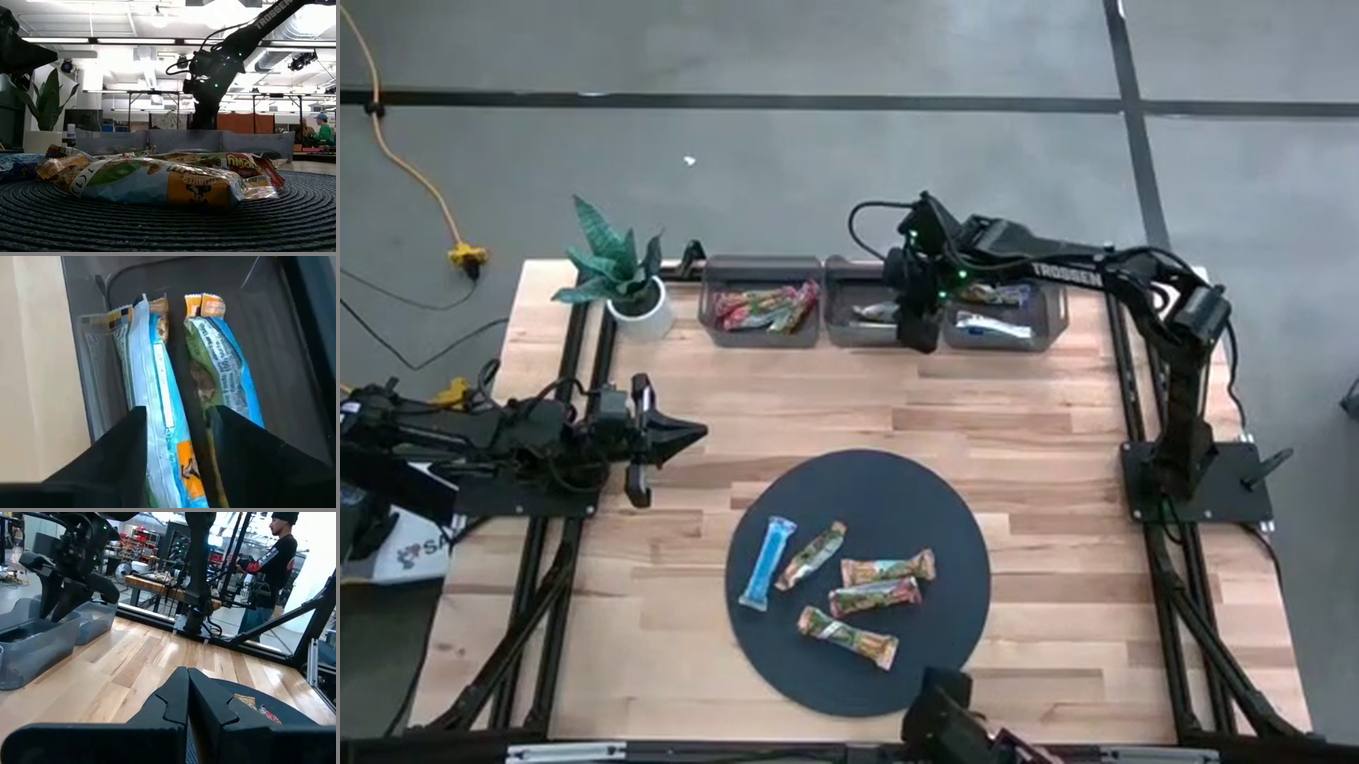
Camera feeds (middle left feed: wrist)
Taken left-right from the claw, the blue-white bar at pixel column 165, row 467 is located 3 millimetres left.
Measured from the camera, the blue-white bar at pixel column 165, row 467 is 151 millimetres away.
